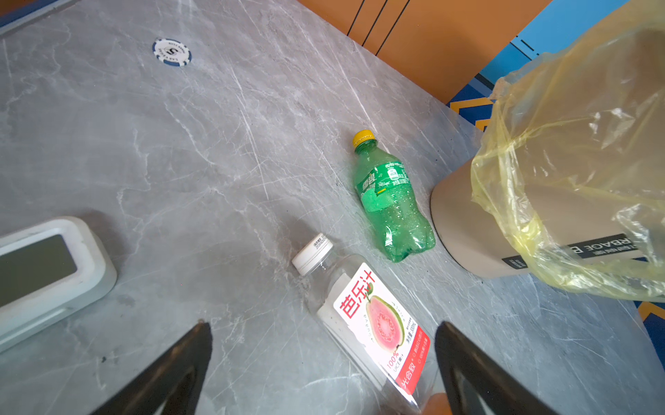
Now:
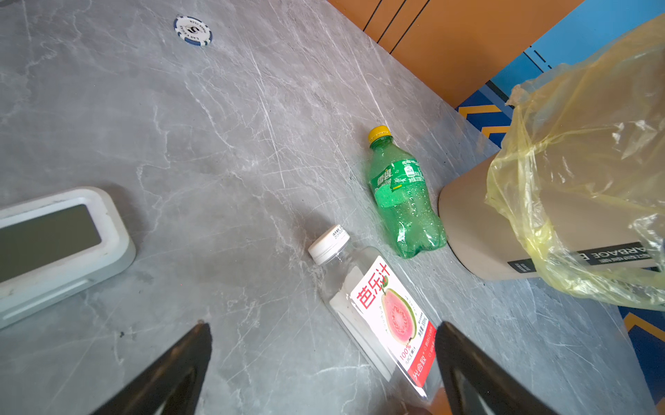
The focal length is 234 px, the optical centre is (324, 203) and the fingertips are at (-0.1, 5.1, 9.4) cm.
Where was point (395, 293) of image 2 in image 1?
[380, 300]
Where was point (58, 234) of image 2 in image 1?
[33, 266]
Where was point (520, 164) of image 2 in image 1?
[501, 160]
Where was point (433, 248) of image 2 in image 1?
[422, 250]
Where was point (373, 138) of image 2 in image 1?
[357, 143]
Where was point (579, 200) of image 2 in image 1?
[563, 194]
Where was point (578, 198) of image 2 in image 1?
[561, 191]
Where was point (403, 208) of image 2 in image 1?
[389, 211]
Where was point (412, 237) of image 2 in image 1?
[400, 240]
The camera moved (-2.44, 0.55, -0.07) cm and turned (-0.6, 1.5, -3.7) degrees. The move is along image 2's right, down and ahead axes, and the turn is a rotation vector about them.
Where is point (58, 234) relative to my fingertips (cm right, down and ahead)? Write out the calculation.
In image 1: (33, 266)
Lens distortion: small
With the camera's turn undone = (33, 266) rotated by (0.6, -1.5, 3.7) degrees = (14, 246)
Shift in x = 14 − 58 = -44 px
Pixels from centre = 14 − 324 = -310 px
Depth = (focal length × move right − pixels from centre × move ahead) / shift = (234 × (-2.44) − (-310) × (-0.07)) / (-44) = (-570.96 − 21.7) / (-44) = -592.66 / (-44) = 13.5 cm
Right of the camera = (x − centre x) × depth / focal length = (58 − 324) × 13.5 / 234 = -15.3 cm
Down from the camera = (y − centre y) × depth / focal length = (234 − 203) × 13.5 / 234 = 1.8 cm
From the fingertips = (right, down, depth) − fingertips = (-15.3, 1.8, 13.5) − (-0.1, 5.1, 9.4) = (-15.2, -3.3, 4.1) cm
Between the fingers? no
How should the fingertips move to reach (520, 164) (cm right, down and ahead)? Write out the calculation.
In image 1: (501, 160)
Lens distortion: small
With the camera's turn undone = (501, 160) rotated by (0.6, -1.5, 3.7) degrees = (494, 169)
Shift in x = 494 − 520 = -26 px
Pixels from centre = 494 − 324 = 170 px
Depth = (focal length × move right − pixels from centre × move ahead) / shift = (234 × (-2.44) − 170 × (-0.07)) / (-26) = (-570.96 − (-11.9)) / (-26) = -559.06 / (-26) = 21.5 cm
Right of the camera ≈ 18.1 cm
Down from the camera ≈ -3.4 cm
From the fingertips = (right, down, depth) − fingertips = (18.1, -3.4, 21.5) − (-0.1, 5.1, 9.4) = (18.2, -8.5, 12.1) cm
Between the fingers? no
